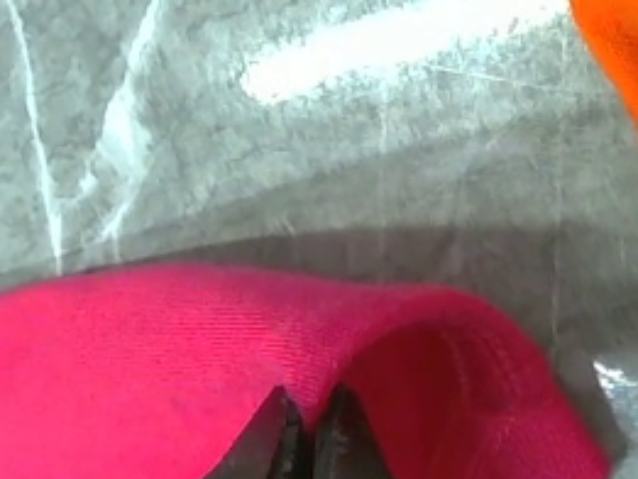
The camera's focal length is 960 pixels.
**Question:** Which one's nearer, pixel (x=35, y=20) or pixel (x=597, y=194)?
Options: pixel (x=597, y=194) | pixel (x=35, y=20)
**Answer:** pixel (x=597, y=194)

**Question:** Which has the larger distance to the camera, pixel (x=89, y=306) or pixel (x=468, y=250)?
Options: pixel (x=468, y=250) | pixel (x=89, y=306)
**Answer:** pixel (x=89, y=306)

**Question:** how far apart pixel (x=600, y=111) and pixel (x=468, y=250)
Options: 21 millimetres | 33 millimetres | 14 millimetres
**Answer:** 33 millimetres

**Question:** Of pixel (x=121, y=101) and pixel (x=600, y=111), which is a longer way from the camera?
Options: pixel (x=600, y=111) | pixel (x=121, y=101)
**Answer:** pixel (x=121, y=101)

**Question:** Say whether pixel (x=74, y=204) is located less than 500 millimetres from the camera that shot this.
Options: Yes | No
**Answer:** Yes

